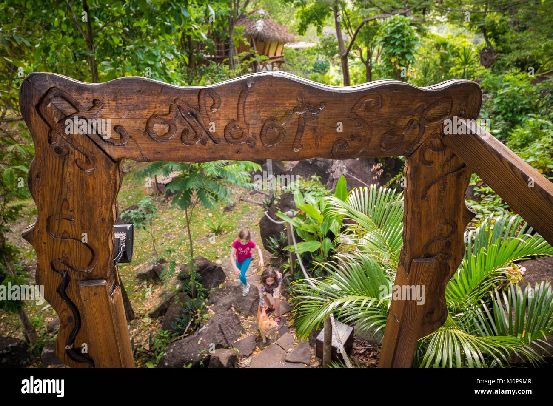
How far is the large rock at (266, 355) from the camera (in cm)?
370.3
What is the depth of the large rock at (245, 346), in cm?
409.4
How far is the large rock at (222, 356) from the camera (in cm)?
355.1
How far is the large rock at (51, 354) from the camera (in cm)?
416.0
